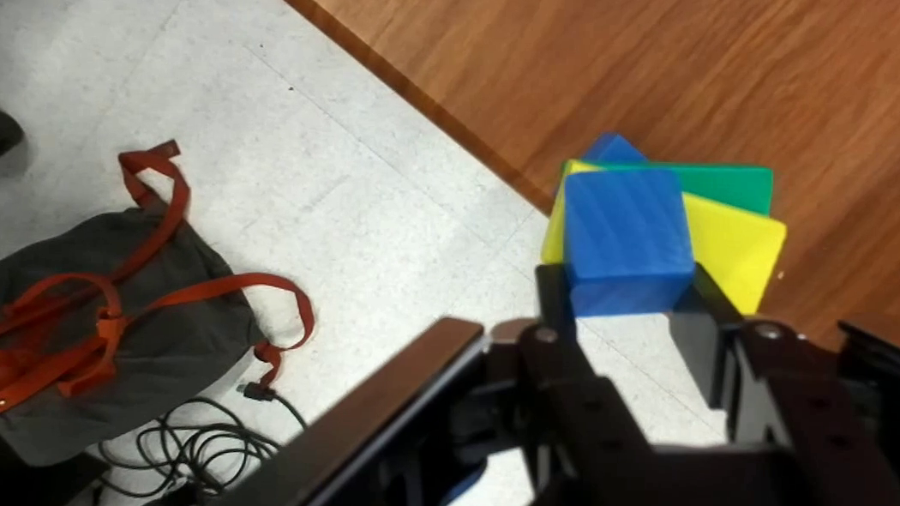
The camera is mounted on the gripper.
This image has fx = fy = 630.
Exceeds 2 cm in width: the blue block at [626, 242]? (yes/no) yes
